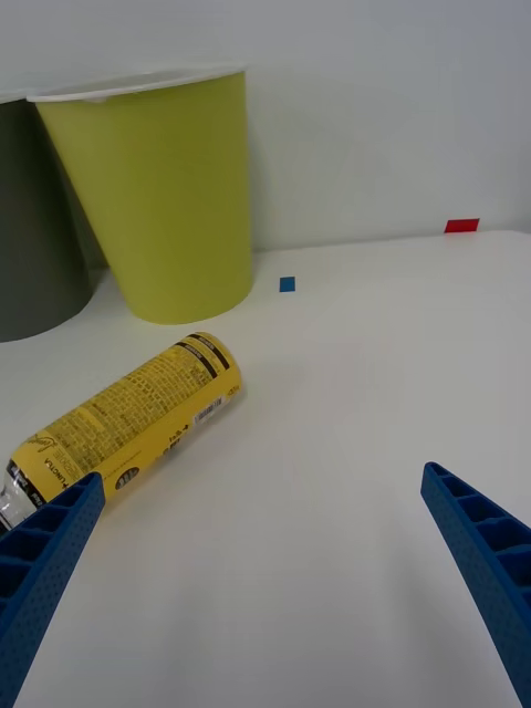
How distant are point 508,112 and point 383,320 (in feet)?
1.03

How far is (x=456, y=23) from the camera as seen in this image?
466 millimetres

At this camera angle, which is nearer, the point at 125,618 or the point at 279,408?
the point at 125,618

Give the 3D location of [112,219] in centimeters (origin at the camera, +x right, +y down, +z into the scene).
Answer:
(-14.1, -13.1, 41.1)

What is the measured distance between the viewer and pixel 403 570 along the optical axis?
24.8cm

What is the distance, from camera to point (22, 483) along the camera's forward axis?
259mm

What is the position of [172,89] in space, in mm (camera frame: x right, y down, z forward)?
(-69, -209, 336)

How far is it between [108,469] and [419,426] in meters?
0.23

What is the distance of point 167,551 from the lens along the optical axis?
0.895 ft

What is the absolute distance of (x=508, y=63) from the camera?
0.49m

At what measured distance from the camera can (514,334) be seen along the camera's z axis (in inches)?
16.27

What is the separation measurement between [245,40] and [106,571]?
0.53 m

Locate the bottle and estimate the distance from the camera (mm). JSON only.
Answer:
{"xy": [133, 426], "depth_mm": 291}

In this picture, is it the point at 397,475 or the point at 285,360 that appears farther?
the point at 285,360

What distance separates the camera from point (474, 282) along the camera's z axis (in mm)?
500

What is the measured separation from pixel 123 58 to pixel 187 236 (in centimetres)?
24.2

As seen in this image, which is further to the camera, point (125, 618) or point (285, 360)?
point (285, 360)

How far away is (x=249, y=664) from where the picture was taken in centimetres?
21.9
